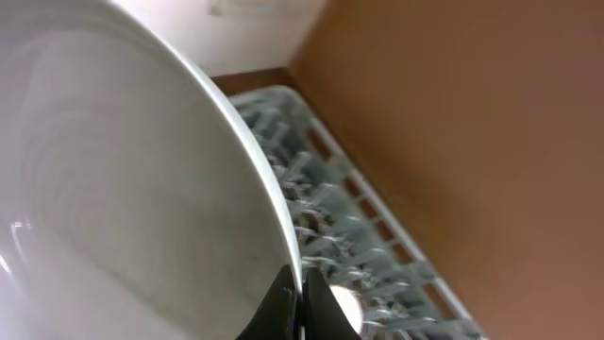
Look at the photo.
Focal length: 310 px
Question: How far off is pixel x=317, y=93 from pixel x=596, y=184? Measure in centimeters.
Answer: 46.6

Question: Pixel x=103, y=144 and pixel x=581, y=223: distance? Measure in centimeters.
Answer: 55.6

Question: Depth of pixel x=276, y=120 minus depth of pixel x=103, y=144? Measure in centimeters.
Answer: 39.7

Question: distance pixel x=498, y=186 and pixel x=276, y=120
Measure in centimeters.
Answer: 36.4

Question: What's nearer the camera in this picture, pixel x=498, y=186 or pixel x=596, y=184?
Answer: pixel x=596, y=184

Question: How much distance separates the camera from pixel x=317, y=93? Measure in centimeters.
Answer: 64.7

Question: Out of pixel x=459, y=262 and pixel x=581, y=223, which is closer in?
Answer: pixel x=581, y=223

